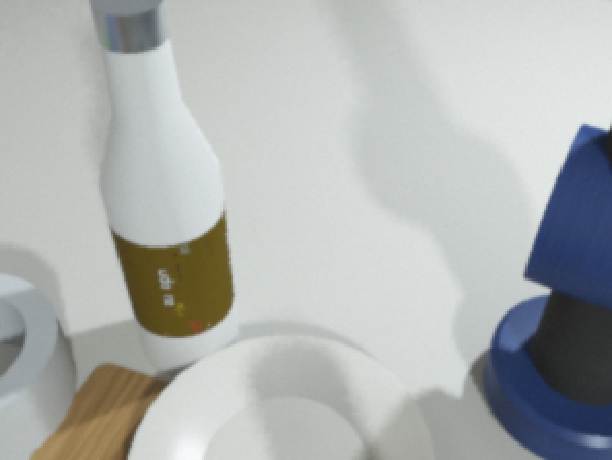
<question>I'd like the distance from the camera to the point at (275,411). Round it. Reply in plain English.</question>
<answer>The point at (275,411) lies at roughly 0.41 m from the camera.</answer>
<question>Say how much deeper the point at (240,436) sits than the point at (120,64). Round it. Reply in plain English.</question>
<answer>Measured from the camera, the point at (240,436) sits behind the point at (120,64) by 0.10 m.</answer>
<question>Work out how far the point at (66,312) is from the camera's viewpoint. Round it. Reply in plain English.</question>
<answer>In camera coordinates, the point at (66,312) has a depth of 0.48 m.</answer>
<question>Range to the bottle seen at (161,188)? Round it. Reply in plain English.</question>
<answer>The camera is separated from the bottle seen at (161,188) by 0.34 m.</answer>
<question>how much further is the point at (602,108) than the point at (52,374) from the cam
Round it. Reply in plain English.</question>
<answer>Relative to the camera, the point at (602,108) is deeper than the point at (52,374) by 0.25 m.</answer>
<question>Work out how far the point at (341,423) is from the camera's viewpoint. Round it. Reply in plain English.</question>
<answer>The point at (341,423) is at a depth of 0.41 m.</answer>
